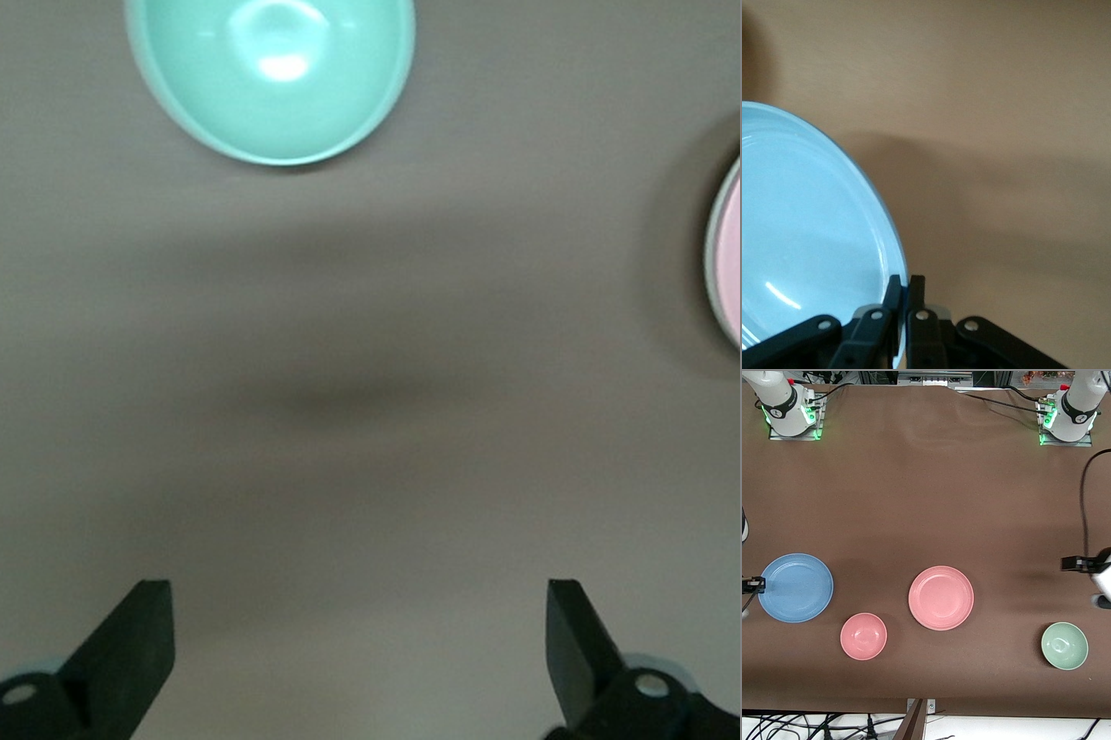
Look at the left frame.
Input: I need to center on the pale green bowl at (271, 50). Shift left or right?
Output: Pretty sure it's left.
Input: Estimate how much forward motion is left before the fingertips draw even with the pale green bowl at (271, 50).
Output: Approximately 209 millimetres.
Input: Find how much the pale green bowl at (271, 50) is above or below the end effector axis, per the wrist camera.
Output: The pale green bowl at (271, 50) is 215 millimetres up.
